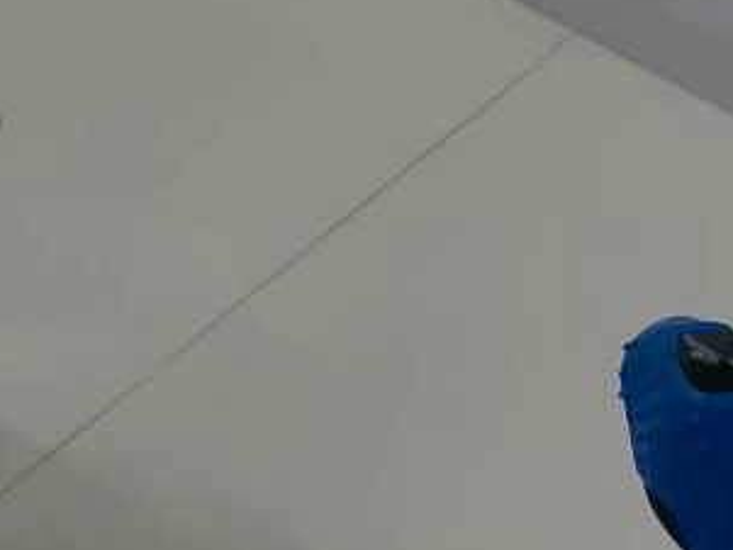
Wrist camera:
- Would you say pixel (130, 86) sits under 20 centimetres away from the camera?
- no
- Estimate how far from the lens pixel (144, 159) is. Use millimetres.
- 423 millimetres
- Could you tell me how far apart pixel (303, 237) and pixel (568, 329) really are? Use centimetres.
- 11.6 centimetres
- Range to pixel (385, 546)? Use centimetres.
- 32.0 centimetres
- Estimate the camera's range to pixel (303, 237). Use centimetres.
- 40.5 centimetres
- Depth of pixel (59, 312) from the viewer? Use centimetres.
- 36.5 centimetres
